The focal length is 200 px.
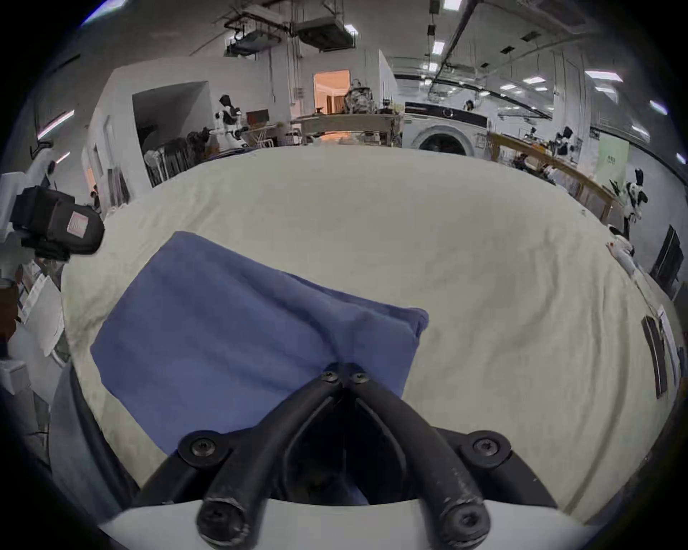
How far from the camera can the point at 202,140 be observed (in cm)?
296.8

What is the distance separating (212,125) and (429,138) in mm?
4849

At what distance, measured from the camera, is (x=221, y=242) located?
0.236 metres

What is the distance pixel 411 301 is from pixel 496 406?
0.350 feet

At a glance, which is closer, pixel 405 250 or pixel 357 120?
pixel 405 250

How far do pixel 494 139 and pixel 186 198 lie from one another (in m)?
1.731

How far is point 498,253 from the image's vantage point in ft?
0.655

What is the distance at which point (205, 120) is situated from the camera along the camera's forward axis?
310.9 centimetres

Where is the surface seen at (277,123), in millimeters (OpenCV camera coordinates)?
(-1940, -4430, 4686)

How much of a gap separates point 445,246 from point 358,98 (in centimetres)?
166.7

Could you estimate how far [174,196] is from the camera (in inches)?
16.67

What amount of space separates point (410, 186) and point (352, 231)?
0.199m

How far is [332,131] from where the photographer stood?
1402 mm

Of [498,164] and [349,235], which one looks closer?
[349,235]

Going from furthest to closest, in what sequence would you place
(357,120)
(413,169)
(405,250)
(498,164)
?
(357,120), (498,164), (413,169), (405,250)

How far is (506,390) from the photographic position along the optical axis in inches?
3.90

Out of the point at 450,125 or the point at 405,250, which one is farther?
the point at 450,125

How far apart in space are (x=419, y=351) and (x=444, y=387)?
0.031 metres

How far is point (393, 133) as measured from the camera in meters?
1.302

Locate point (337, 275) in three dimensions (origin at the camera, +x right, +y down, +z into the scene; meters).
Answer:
(-0.006, 0.000, 0.185)

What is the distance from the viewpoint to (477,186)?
377 mm

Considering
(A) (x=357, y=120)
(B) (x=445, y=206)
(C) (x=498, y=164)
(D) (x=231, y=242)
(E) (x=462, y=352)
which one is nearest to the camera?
(E) (x=462, y=352)

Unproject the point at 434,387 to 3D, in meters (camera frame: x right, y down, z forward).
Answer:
(0.060, 0.074, 0.112)
